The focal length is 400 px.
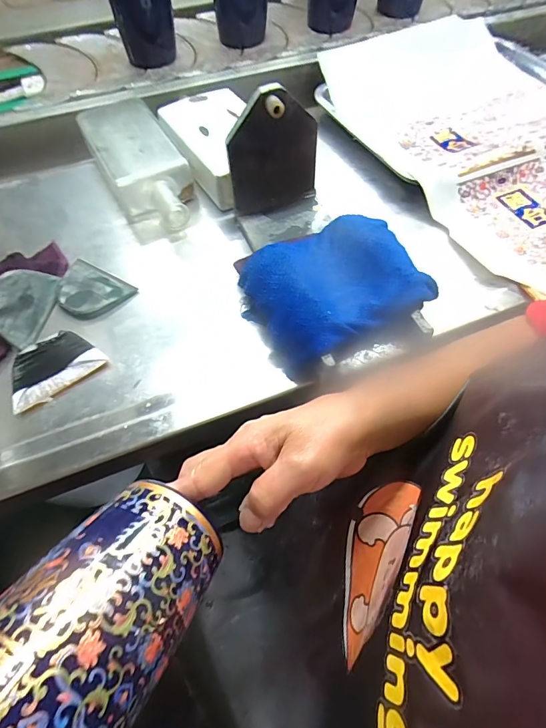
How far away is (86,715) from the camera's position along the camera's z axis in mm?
153

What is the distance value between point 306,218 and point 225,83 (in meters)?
0.304

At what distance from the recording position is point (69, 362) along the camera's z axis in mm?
369

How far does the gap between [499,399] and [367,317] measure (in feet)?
0.482

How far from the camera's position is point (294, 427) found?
236mm

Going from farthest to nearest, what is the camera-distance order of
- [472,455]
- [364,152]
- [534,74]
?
[534,74] > [364,152] > [472,455]

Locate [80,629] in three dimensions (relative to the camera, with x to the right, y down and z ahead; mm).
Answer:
(-80, 110, 165)

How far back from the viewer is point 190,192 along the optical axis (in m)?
0.485

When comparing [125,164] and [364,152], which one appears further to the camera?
[364,152]

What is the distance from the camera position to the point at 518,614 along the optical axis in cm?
12.9

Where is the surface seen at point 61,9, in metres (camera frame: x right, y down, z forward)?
(-0.378, -0.631, 0.705)

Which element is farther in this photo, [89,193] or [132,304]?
[89,193]

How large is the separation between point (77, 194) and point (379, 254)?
388mm

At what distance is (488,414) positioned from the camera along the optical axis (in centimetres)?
22.3

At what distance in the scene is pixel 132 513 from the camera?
0.697ft

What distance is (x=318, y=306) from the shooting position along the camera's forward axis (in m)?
0.340

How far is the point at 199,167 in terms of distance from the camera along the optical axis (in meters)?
0.462

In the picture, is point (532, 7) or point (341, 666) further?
point (532, 7)

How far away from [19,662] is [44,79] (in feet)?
2.464

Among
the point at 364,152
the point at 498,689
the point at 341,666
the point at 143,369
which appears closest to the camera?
the point at 498,689

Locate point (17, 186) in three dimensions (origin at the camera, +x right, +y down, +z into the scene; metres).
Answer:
(-0.332, -0.230, 0.513)

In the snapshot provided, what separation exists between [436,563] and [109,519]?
16.3cm

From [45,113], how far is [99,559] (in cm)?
58.7
